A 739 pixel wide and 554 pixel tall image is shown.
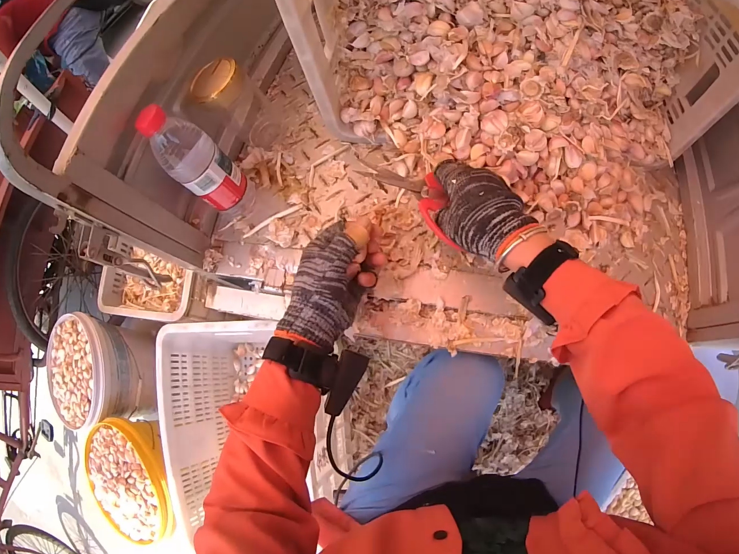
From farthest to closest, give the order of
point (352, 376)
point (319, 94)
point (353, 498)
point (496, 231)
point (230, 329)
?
point (230, 329)
point (353, 498)
point (319, 94)
point (352, 376)
point (496, 231)

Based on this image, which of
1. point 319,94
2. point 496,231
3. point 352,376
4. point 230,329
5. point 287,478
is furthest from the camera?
point 230,329

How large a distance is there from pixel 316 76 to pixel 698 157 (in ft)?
1.99

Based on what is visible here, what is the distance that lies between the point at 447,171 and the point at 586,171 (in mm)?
207

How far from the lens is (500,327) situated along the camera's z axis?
402mm

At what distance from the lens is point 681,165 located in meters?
0.40

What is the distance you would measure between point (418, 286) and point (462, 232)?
0.11m

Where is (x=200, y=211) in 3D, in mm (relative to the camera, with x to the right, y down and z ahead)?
(-252, -99, 469)

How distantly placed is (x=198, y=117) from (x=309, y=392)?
0.43 meters

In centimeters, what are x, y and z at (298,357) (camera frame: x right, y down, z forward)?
(-6.6, 7.2, 30.9)

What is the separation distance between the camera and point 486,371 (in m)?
0.43

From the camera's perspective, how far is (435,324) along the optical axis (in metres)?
0.42

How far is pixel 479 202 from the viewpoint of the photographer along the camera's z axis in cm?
31.7

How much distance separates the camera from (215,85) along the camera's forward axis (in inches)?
13.65

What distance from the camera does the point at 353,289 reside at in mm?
380

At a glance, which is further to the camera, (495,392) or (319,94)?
(495,392)

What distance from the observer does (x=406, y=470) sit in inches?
15.28

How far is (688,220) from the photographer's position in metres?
0.37

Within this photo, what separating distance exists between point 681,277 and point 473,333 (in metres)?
0.35

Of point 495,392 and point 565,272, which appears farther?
point 495,392

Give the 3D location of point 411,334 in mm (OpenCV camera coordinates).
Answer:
(52, 71, 428)

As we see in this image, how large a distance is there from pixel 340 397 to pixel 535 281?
0.22 metres

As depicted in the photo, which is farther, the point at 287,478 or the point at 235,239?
the point at 235,239
